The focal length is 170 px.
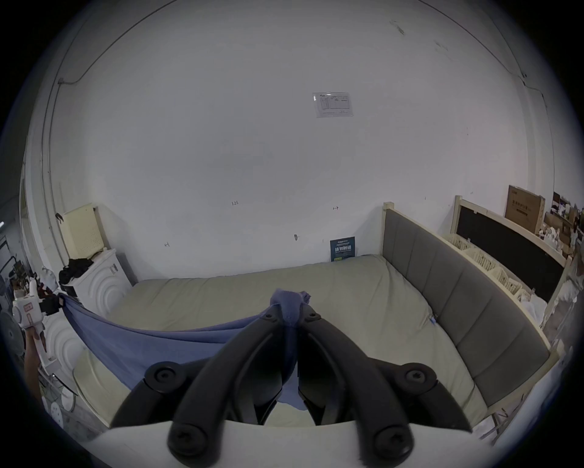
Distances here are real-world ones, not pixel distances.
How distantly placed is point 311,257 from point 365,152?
0.770 meters

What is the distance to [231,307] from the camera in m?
0.823

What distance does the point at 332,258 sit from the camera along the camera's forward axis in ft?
3.887

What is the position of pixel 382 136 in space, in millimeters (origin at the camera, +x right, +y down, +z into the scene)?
(564, -609, 878)

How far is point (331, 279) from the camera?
0.940 meters

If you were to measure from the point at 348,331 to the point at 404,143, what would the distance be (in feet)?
3.779

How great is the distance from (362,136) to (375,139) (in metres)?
0.096

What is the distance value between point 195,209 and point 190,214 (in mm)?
56

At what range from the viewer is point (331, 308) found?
740 mm

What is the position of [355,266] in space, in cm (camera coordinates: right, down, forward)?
(39.2, 20.2, 101.5)

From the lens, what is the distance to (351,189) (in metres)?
1.007

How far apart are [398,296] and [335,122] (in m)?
0.991

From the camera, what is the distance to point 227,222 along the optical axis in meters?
1.060

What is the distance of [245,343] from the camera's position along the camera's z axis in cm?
6.7

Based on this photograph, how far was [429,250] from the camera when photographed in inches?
23.23

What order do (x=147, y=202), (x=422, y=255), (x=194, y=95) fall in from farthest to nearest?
(x=147, y=202) > (x=194, y=95) > (x=422, y=255)

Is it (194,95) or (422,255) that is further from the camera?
(194,95)

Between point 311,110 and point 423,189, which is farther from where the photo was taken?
point 423,189

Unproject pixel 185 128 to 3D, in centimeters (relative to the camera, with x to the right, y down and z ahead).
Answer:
(-66.8, -65.9, 81.5)

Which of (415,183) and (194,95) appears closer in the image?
(194,95)

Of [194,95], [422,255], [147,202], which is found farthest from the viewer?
[147,202]

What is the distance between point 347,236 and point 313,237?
0.230 m

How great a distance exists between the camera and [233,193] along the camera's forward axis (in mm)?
992
